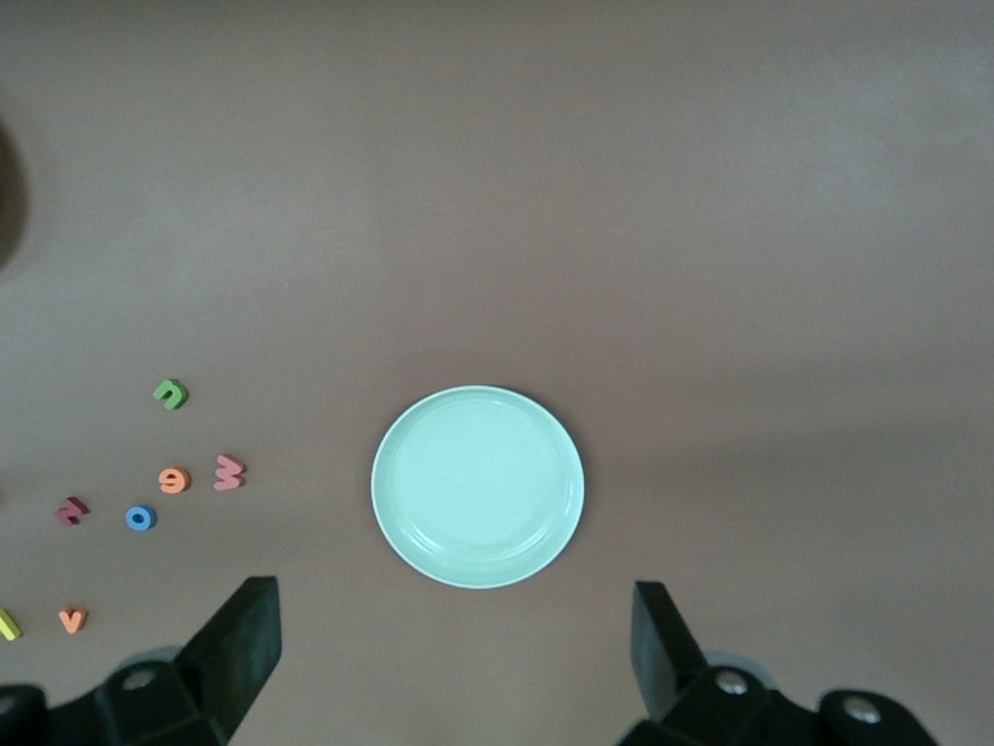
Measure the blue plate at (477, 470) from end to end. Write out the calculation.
True size ≈ 19.7 cm
Endpoints: (371, 487), (583, 487)
Apparent size = 583 - 371 = 212 px
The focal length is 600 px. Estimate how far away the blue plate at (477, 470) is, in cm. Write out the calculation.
Depth = focal length * true size / apparent size = 600 * 19.7 / 212 = 55.8 cm
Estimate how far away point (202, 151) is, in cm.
53.6
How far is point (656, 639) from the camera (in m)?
0.12
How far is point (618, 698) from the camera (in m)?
0.61
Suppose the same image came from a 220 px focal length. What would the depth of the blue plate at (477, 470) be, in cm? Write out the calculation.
Depth = focal length * true size / apparent size = 220 * 19.7 / 212 = 20.4 cm
